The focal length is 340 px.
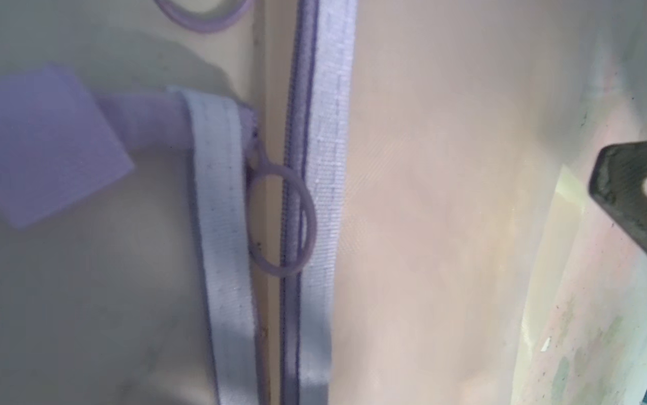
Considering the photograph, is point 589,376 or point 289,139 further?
point 589,376

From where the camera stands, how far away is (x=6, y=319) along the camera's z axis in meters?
0.060

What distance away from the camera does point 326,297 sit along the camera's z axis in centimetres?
9.3

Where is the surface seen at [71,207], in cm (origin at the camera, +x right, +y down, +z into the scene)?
(-4.9, 0.1, 6.4)

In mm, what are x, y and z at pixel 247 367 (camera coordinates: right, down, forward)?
(-21, 41, 87)

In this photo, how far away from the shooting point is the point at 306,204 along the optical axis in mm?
84

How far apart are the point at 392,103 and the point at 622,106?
0.211 m

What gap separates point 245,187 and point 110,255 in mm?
31

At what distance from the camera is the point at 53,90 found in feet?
0.197

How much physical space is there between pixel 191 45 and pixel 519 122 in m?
0.136

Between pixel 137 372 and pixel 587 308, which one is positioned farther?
pixel 587 308

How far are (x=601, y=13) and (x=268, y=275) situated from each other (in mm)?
205

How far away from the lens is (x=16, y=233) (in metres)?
0.059

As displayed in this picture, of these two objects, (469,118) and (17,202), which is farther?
(469,118)

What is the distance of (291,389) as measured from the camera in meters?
0.091

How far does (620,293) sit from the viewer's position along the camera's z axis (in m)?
0.329

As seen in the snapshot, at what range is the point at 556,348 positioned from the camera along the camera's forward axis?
0.825 ft
